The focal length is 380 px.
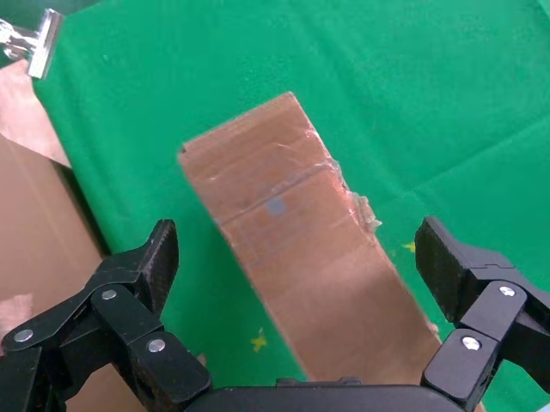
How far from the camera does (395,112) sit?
40.1 centimetres

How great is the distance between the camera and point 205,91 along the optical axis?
0.38 m

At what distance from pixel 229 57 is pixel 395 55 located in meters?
0.18

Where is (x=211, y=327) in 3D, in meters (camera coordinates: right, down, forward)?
(-0.064, 0.124, 0.380)

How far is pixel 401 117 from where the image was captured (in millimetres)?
402

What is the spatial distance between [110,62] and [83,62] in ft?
0.08

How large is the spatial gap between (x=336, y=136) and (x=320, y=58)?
0.278 feet

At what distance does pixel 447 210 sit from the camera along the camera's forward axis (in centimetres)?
40.2

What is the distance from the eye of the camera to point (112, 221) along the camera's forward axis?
362 millimetres

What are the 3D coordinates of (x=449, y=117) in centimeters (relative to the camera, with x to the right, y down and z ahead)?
(19.0, -9.7, 40.8)

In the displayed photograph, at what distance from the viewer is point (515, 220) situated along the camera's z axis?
0.41m

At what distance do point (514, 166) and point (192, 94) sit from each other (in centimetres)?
35.7

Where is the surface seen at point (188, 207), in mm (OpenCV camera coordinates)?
(-87, 1, 375)

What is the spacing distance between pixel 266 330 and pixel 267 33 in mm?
309

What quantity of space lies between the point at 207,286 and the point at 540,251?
367 mm

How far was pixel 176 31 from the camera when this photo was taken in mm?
378

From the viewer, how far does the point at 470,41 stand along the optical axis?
0.42 m

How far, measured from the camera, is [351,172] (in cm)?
39.5
